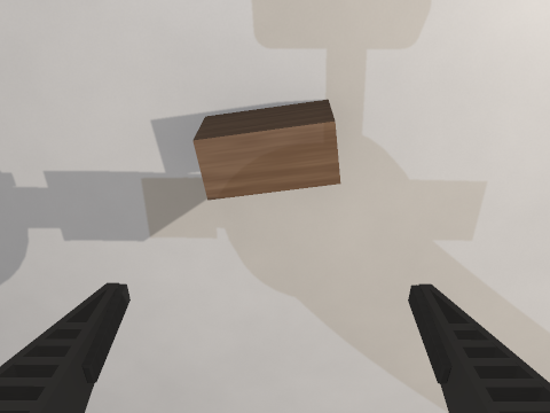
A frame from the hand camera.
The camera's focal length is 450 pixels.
**From the camera, how far is the block at pixel x=268, y=150? In centimetres, please.**
The camera is 17.3 cm from the block at pixel x=268, y=150.

**From the camera, how far is pixel x=529, y=133? In centimetres, please.**
The camera is 19.8 cm from pixel x=529, y=133.

**From the camera, how far is pixel x=460, y=272? In centimetres, please.**
The camera is 23.6 cm from pixel x=460, y=272.

**From the camera, how far is pixel x=250, y=17? In centimetres, please.**
The camera is 17.8 cm from pixel x=250, y=17.

